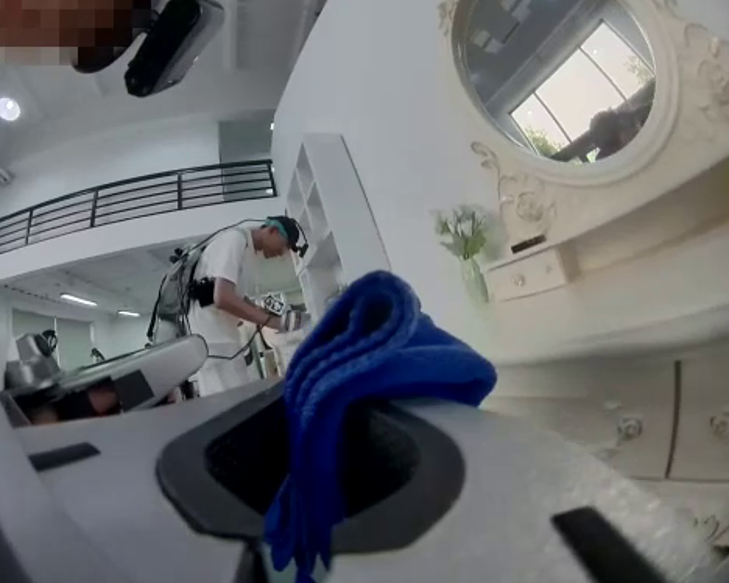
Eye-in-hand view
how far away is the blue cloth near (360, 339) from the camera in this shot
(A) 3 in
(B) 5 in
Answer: (A)
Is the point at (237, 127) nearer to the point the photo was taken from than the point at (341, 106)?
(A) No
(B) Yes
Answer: (A)
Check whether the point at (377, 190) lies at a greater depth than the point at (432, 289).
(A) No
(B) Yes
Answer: (B)
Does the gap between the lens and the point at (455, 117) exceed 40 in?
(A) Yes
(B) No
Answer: (B)
